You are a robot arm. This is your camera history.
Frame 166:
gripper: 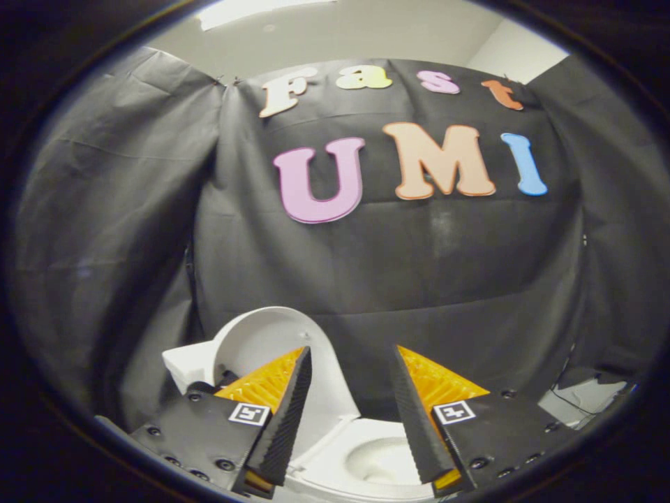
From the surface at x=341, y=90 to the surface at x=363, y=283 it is 85.2 cm.
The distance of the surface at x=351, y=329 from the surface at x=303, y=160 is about 65.1 cm.
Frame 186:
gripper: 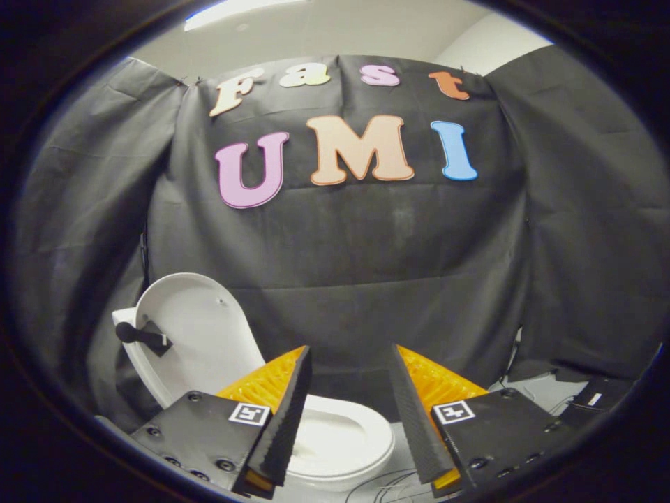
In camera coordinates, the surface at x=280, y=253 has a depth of 74.9 cm.
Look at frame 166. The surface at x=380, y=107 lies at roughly 65.7 cm from the camera.
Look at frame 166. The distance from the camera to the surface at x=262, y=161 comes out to 75.8 cm.
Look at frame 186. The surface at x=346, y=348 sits 73.5 cm from the camera.
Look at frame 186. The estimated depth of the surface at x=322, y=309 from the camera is 74.0 cm.
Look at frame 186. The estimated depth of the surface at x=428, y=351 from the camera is 71.9 cm.
